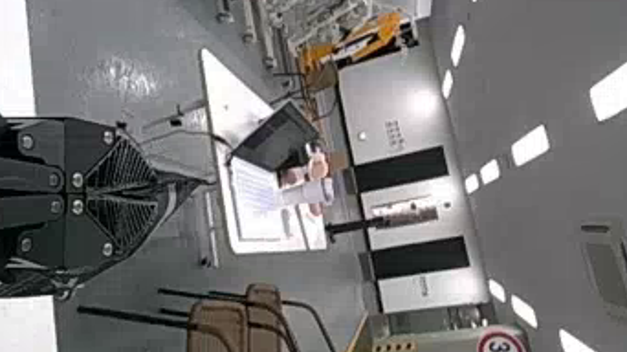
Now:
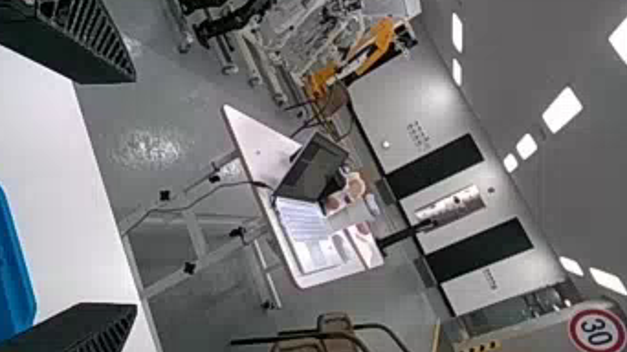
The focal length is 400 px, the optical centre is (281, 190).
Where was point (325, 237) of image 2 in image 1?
[274, 208]
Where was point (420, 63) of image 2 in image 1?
[415, 65]
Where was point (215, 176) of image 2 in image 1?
[177, 120]
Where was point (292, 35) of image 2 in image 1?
[298, 1]
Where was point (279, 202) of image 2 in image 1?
[235, 162]
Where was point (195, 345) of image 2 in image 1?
[120, 285]
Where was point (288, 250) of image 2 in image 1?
[232, 212]
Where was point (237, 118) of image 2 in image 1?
[214, 67]
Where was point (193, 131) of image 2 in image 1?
[171, 70]
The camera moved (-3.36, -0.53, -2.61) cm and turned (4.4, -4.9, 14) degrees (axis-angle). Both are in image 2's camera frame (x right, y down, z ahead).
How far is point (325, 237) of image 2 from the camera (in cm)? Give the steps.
In image 1: (274, 208)
Lens distortion: small
With the camera's turn undone = (274, 208) rotated by (-4.4, 4.9, -14) degrees = (316, 236)
Shift in x = 316 - 325 = -9 px, too small to triangulate
Estimated depth ≈ 140.3 cm
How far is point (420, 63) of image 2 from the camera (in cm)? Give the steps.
In image 1: (415, 65)
Lens distortion: small
With the camera's turn undone = (415, 65) rotated by (-4.4, 4.9, -14) degrees = (419, 62)
Shift in x = 419 - 420 = -1 px, too small to triangulate
Estimated depth ≈ 787.9 cm
